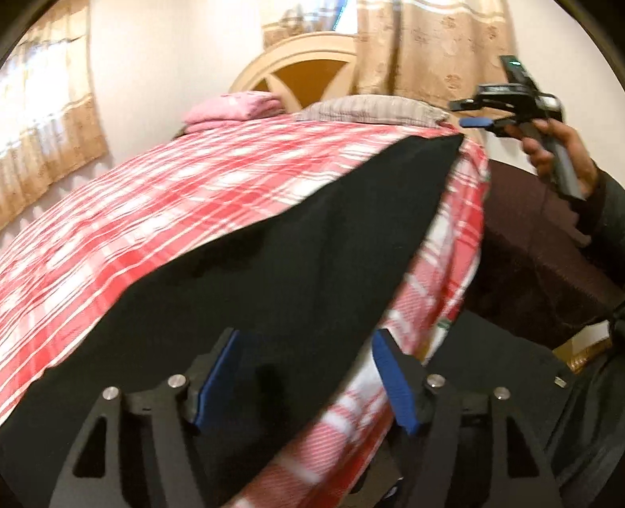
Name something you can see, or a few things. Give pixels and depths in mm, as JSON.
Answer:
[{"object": "black pants", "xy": [273, 244], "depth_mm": 202}, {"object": "bed", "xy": [161, 188], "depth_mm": 420}]

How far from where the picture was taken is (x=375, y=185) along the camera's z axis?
260 millimetres

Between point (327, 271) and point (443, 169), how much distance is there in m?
0.229

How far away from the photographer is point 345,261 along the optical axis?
191mm

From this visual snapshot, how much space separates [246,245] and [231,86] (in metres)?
1.989

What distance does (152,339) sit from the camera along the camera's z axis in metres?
0.129

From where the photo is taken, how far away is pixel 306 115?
3.243ft

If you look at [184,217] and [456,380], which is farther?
[184,217]

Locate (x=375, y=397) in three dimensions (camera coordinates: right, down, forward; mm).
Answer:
(40, 89, 131)

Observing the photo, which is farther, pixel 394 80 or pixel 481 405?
pixel 394 80

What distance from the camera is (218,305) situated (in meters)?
0.157

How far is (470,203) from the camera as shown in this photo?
0.837ft

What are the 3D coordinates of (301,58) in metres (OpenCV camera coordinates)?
(-0.054, -1.196, 1.147)

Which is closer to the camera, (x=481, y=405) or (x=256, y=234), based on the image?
(x=481, y=405)

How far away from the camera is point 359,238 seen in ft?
0.686

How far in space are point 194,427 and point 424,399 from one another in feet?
0.236

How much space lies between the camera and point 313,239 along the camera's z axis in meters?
0.204

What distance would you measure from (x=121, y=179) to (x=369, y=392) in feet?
3.042
